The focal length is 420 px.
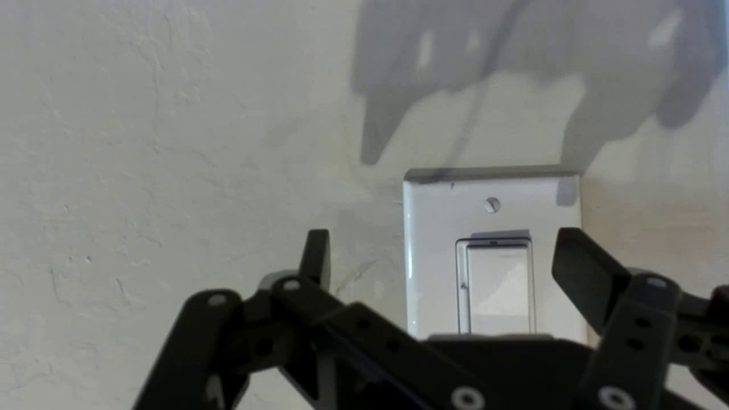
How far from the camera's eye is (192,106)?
8.20 inches

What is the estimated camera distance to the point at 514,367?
88 millimetres

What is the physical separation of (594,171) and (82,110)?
0.251 metres

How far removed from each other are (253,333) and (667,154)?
0.188m

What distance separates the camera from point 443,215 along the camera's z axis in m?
0.188

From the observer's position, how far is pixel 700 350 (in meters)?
0.114

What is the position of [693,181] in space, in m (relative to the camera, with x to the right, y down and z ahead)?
(0.144, -0.011, 0.185)

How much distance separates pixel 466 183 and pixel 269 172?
9.4cm

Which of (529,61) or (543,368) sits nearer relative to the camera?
(543,368)

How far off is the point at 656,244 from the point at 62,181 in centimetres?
28.7

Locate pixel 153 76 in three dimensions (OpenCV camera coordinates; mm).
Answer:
(-108, -66, 210)

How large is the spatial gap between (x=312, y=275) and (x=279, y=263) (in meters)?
0.083

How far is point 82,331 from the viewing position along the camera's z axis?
212 mm

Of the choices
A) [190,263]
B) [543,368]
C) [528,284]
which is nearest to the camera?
[543,368]

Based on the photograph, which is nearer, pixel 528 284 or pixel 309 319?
pixel 309 319

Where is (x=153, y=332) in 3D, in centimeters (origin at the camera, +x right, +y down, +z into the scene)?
(-10.7, 6.3, 20.9)

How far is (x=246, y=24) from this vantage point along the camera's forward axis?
20.6 centimetres

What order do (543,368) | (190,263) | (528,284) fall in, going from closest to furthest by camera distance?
(543,368) → (528,284) → (190,263)

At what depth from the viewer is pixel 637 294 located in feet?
0.367

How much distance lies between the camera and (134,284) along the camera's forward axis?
0.689 ft

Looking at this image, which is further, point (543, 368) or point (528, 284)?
point (528, 284)

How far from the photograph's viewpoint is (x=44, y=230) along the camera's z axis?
0.702 feet

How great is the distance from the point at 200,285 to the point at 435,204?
12.2 cm
